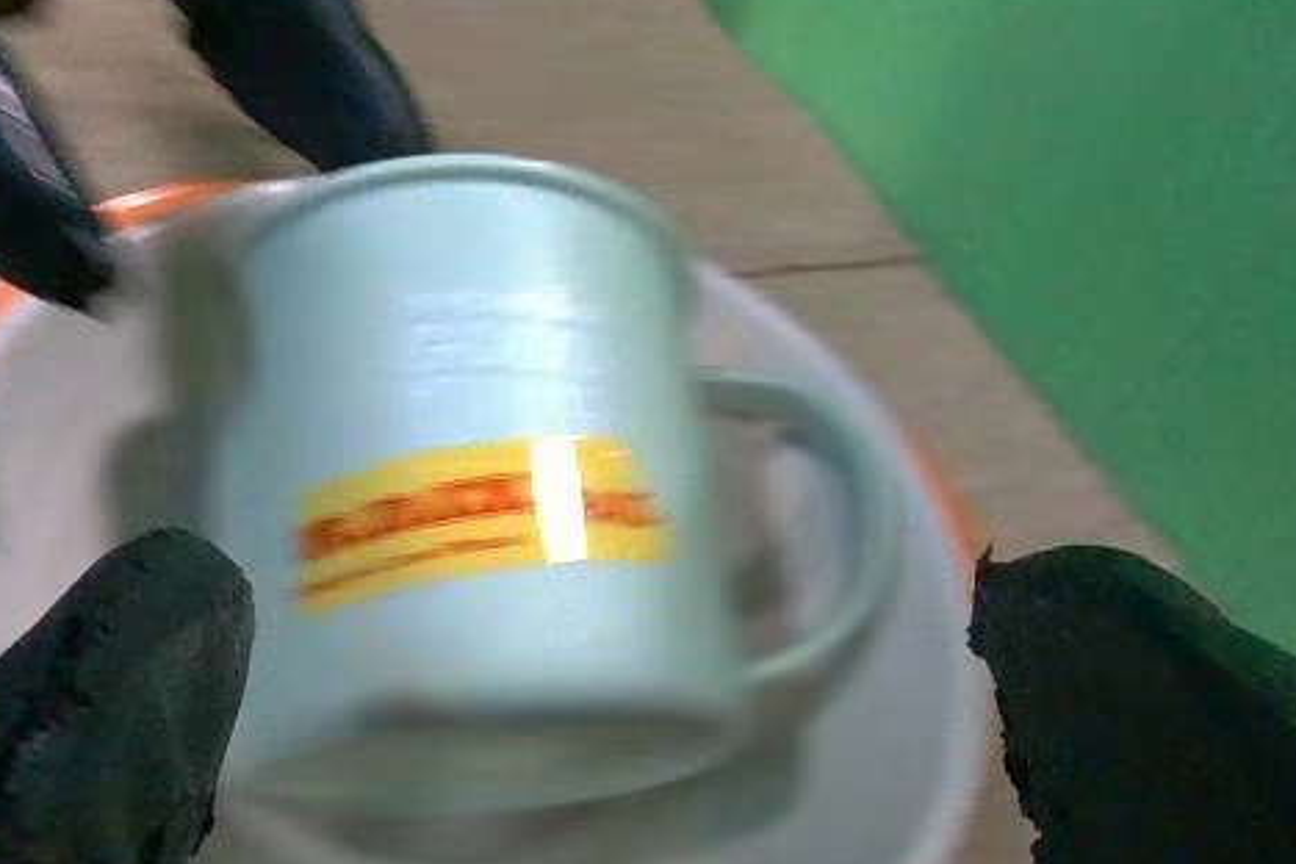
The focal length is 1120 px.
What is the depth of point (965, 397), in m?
0.326
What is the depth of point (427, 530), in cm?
14.5
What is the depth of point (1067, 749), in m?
0.087
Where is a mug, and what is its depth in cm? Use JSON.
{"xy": [461, 488], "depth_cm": 14.7}
